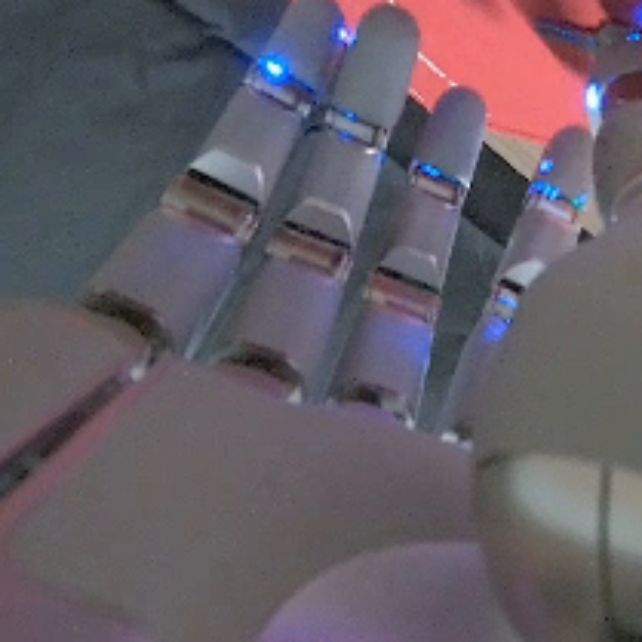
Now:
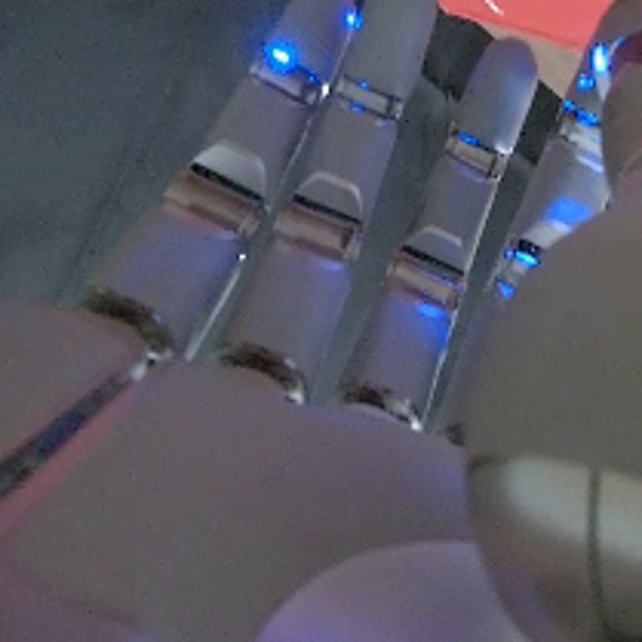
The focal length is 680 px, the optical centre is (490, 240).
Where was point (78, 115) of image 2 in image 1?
[58, 221]
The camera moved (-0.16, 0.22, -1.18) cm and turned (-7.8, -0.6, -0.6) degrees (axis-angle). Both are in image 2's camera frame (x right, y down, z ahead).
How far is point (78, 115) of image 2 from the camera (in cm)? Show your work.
Same point in image 1: (58, 221)
Lens distortion: small, but non-square pixels can throw off triangulation
Depth by eye ≈ 43.7 cm
